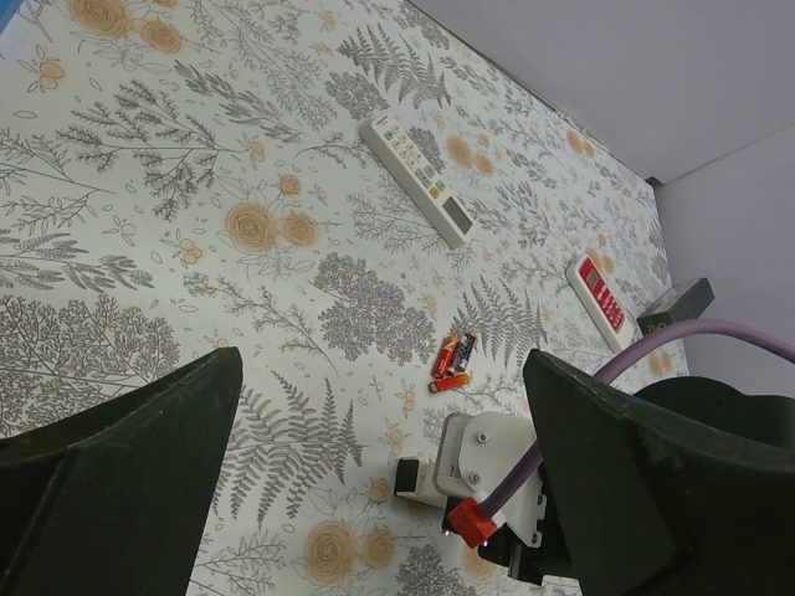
how much left or right till im lined up with the long white remote control @ (390,143) -> right 0.2 cm
how far is the long white remote control @ (390,143) in front of gripper along the direction its pointing -> 32.6 cm
